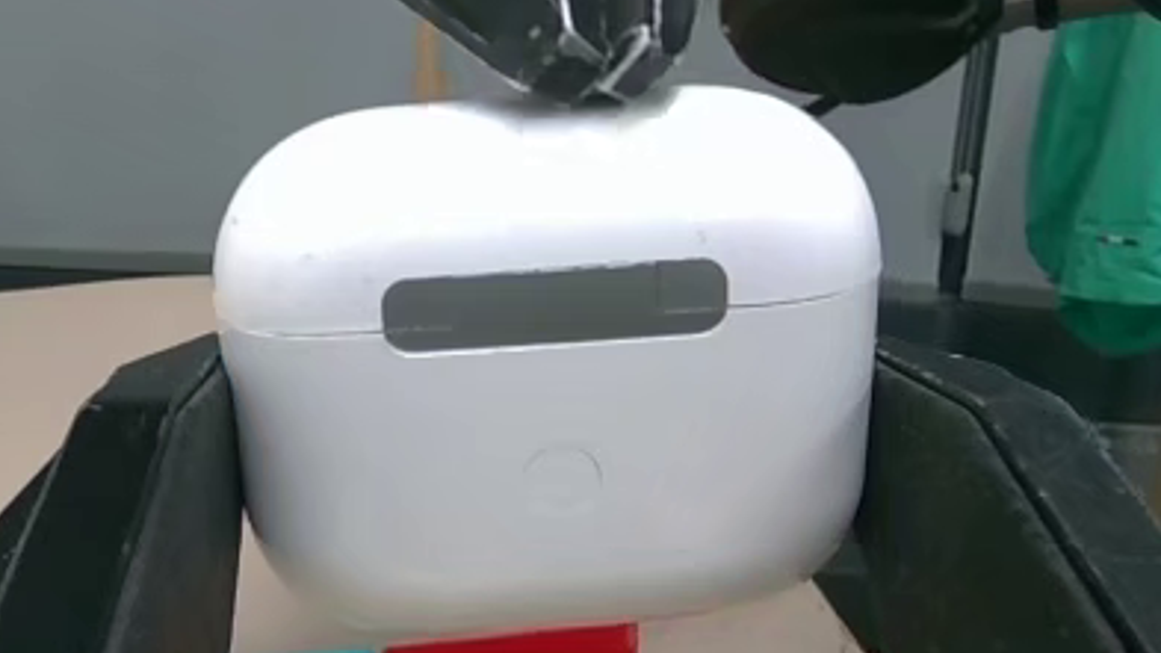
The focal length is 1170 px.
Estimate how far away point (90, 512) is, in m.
0.07
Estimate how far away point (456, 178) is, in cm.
8.4
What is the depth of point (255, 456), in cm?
9.1
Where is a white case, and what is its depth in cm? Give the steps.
Pixel: (459, 468)
Opposite edges: (231, 382), (874, 338)
Size in the image = sqrt((874 - 231)^2 + (382 - 338)^2) = 645 px
True size ≈ 4.8 cm
Depth = focal length * true size / size in the image = 1170 * 4.8 / 645 = 8.7 cm
